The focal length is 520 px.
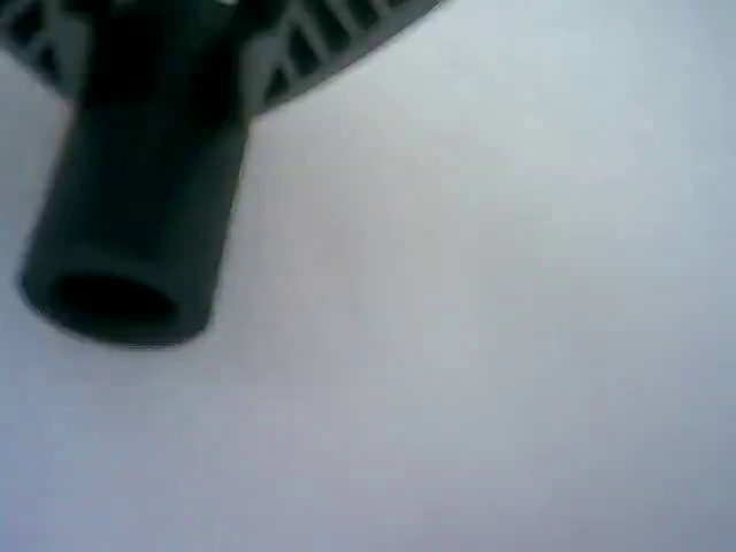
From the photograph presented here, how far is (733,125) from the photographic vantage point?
119mm

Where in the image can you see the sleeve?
[133,219]
